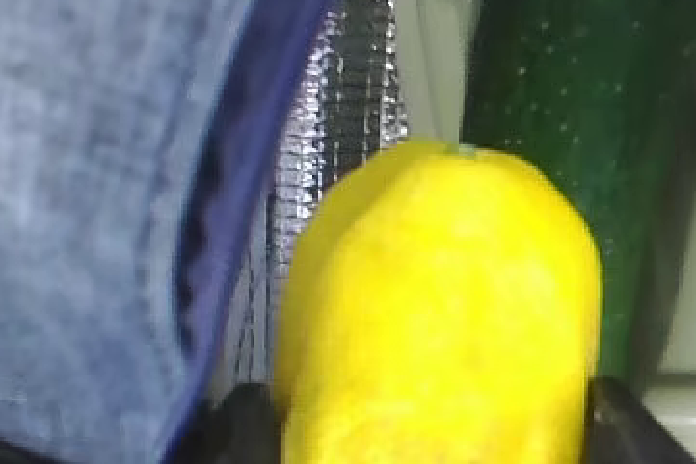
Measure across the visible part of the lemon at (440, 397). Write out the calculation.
Physical size ≈ 3.7 cm
Edge pixels: (274, 373), (583, 418)
Size in pixels = √((583 - 274)² + (418 - 373)²) = 312 px
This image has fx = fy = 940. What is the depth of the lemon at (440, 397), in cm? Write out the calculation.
Depth = focal length · physical size / size in pixels = 940 · 3.7 / 312 = 11.1 cm
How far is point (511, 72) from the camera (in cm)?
14.5
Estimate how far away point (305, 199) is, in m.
0.376
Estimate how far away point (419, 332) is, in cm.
10.4
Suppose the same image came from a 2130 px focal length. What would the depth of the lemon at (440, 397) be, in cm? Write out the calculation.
Depth = focal length · physical size / size in pixels = 2130 · 3.7 / 312 = 25.3 cm
